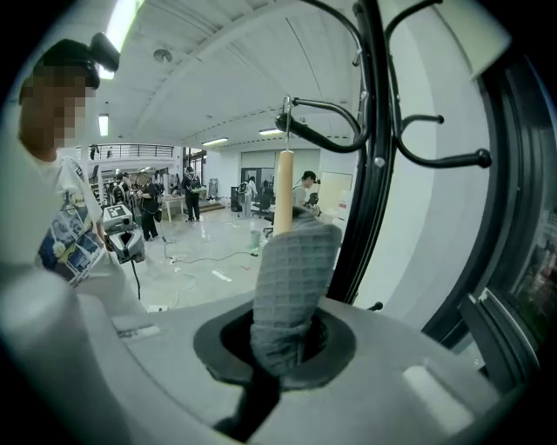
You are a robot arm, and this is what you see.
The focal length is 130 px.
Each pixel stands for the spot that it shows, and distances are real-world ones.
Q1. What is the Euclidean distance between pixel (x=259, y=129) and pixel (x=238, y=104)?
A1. They're about 1.24 metres apart.

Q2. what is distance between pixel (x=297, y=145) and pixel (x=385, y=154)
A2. Just about 4.70 metres.

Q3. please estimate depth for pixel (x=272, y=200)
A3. Close to 5.02 metres.

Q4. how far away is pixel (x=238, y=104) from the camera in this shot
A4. About 2.14 metres from the camera.

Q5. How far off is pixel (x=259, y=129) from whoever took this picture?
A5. 3.33 metres or so.

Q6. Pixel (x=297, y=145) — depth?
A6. Looks like 4.08 metres.

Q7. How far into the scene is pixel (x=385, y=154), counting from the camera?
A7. Maybe 0.13 metres.

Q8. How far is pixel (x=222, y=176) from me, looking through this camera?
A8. About 5.19 metres from the camera.

